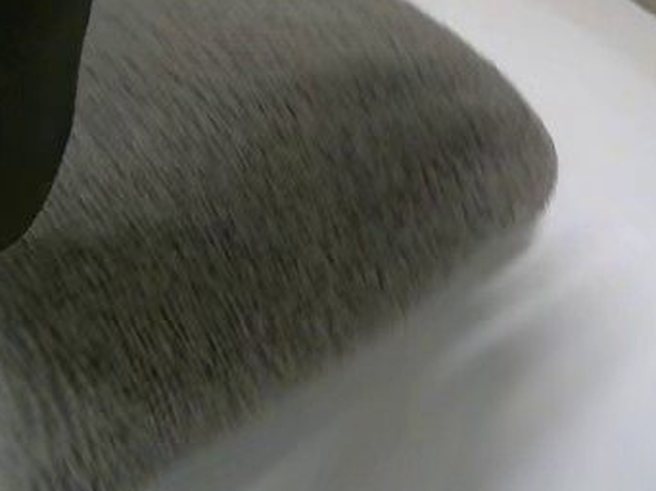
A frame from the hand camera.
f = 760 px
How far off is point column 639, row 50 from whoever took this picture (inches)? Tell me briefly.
21.8 inches from the camera.
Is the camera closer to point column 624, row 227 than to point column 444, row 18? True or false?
true
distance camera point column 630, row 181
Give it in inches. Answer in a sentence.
The depth is 15.3 inches.
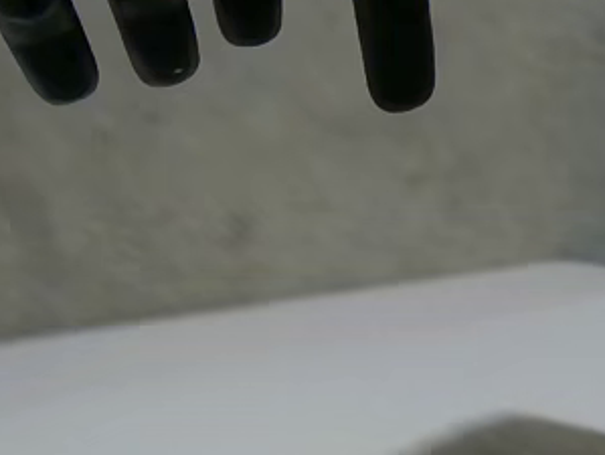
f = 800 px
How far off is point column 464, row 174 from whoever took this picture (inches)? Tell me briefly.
33.9 inches from the camera.
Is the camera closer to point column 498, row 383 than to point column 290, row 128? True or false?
true
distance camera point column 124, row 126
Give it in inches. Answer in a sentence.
The depth is 26.0 inches.
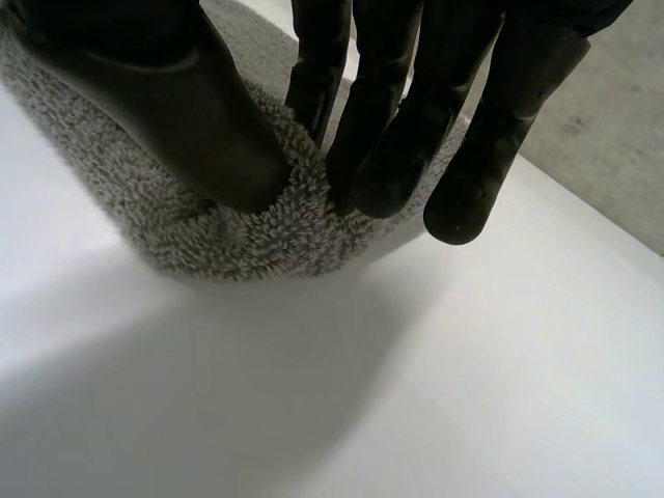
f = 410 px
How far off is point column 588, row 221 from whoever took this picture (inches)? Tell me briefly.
19.3 inches from the camera.
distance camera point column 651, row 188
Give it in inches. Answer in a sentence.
The depth is 20.7 inches.
